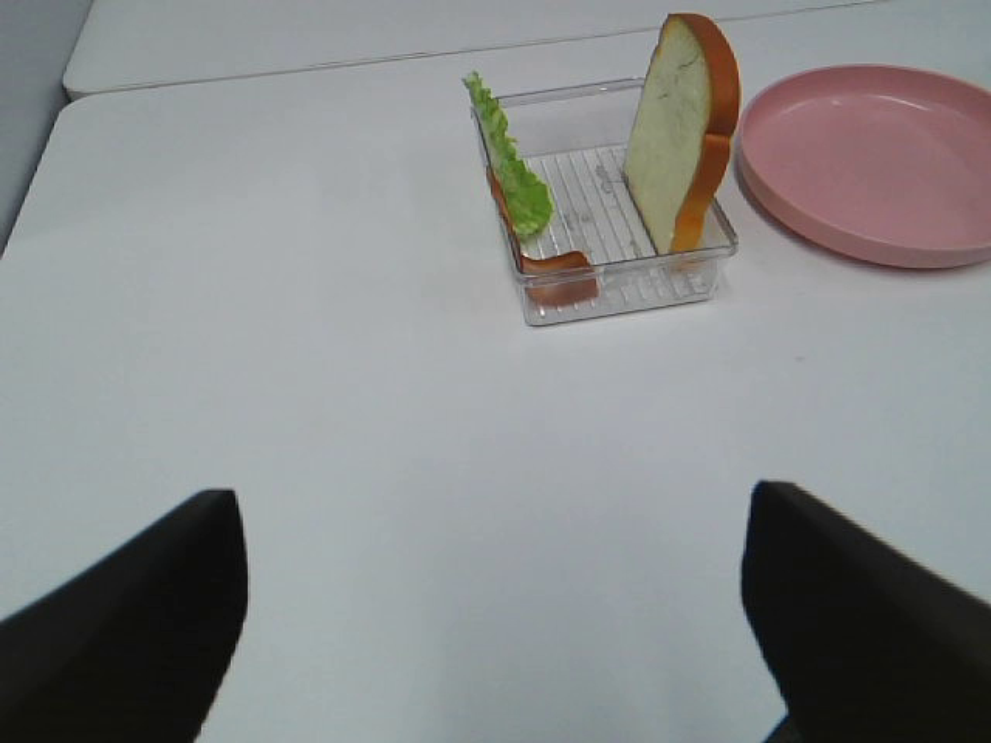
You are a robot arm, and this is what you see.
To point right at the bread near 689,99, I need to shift 12.0 cm to the right and 4.3 cm up.
